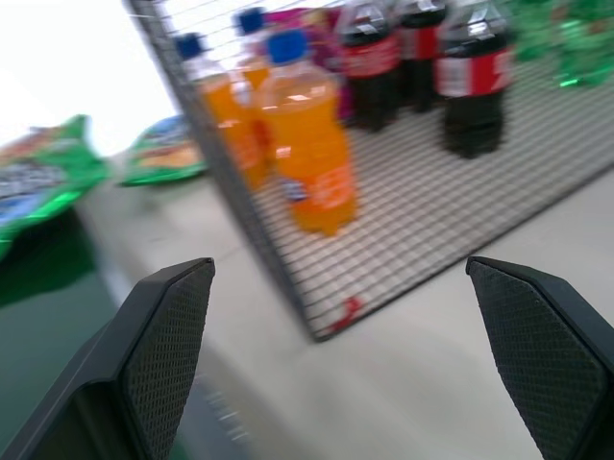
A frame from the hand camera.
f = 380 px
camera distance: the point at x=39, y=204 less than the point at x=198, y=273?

No

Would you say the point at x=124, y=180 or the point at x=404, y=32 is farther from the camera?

Of the point at x=124, y=180 and the point at x=404, y=32, the more distant from the viewpoint is the point at x=124, y=180.

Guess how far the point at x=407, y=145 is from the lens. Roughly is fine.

From the look of it, the point at x=407, y=145 is 404 mm from the camera.

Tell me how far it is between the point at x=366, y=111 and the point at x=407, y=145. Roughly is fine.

The real-world distance between the point at x=366, y=111 and the point at x=407, y=145 is approximately 59 mm.

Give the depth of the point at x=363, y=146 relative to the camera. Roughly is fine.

From where the picture was taken, the point at x=363, y=146 is about 423 mm away.

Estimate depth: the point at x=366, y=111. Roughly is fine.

The distance between the camera and the point at x=366, y=111 comes out to 415 mm.

